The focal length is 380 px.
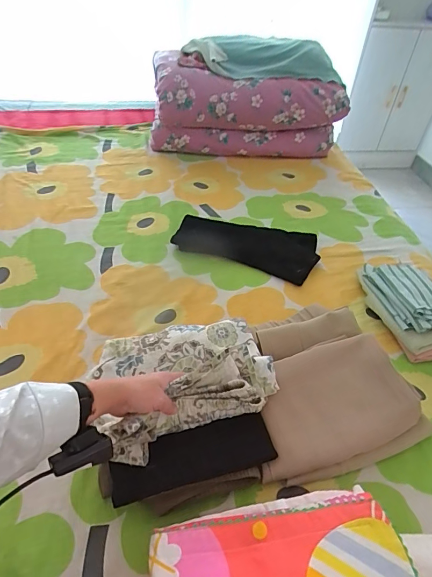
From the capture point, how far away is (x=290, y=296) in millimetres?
894

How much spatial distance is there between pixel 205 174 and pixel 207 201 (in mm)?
156

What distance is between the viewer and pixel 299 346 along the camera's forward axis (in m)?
0.725

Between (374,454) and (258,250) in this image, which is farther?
(258,250)

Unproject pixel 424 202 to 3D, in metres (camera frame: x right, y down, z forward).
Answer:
(1.283, -0.530, 2.316)

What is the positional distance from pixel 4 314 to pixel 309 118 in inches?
43.19

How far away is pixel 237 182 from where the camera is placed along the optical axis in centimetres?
123.1

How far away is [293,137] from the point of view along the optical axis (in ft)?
4.329

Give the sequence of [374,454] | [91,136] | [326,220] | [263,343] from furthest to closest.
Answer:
[91,136] > [326,220] > [263,343] > [374,454]

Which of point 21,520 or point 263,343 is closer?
point 21,520

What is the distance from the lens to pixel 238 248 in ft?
3.216

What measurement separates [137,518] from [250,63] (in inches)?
49.34

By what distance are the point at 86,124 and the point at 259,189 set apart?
84.4 cm

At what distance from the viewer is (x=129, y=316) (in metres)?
0.832

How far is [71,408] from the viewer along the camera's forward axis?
44.3 centimetres

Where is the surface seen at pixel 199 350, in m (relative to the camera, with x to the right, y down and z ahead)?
(-0.031, 0.112, 0.680)

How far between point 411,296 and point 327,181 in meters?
0.637

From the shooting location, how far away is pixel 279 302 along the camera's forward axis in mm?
877

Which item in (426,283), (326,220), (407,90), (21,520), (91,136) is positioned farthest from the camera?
(407,90)

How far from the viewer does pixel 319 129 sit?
1.302 meters

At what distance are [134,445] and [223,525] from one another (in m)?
0.158

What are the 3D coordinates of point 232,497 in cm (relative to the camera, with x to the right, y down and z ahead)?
(2.5, 31.8, 57.3)

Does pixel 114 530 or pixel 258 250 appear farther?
pixel 258 250
